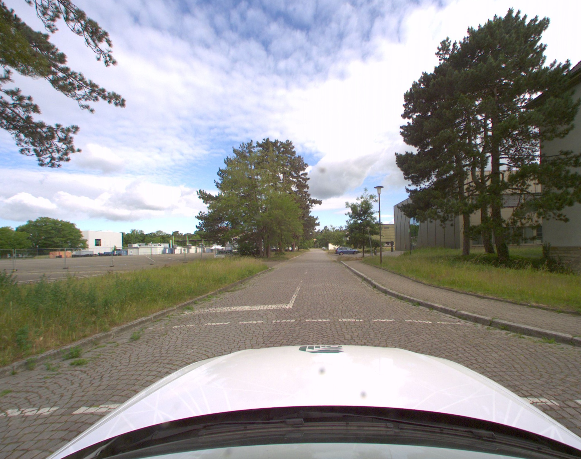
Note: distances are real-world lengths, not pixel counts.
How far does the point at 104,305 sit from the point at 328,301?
5084 millimetres

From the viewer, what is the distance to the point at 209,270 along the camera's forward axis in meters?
12.6

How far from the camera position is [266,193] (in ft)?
109

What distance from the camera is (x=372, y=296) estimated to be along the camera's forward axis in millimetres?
8126

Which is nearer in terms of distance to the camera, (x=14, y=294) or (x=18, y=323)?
(x=18, y=323)

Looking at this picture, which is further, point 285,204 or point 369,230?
point 285,204

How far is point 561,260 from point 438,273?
15162 millimetres

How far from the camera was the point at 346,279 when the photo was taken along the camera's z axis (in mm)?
12311

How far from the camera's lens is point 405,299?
737 centimetres

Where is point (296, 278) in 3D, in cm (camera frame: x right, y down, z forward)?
(36, 240, 1306)

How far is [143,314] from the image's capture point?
6.33 metres

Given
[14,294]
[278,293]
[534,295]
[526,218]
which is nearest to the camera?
[534,295]

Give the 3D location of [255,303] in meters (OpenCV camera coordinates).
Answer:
(-0.95, 2.07, 7.46)

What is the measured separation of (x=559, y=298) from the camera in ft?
18.2

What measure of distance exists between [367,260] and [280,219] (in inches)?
479

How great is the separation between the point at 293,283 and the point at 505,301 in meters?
7.37

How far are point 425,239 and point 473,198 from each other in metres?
26.1

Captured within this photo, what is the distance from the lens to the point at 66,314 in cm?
522

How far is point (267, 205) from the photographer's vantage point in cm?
3612

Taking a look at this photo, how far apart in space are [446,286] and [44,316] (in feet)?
32.9

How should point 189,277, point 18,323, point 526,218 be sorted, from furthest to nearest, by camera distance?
point 526,218 > point 189,277 > point 18,323

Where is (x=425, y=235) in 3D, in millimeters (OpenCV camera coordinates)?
(21727, 894, 40392)

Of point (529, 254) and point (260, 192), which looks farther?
point (260, 192)
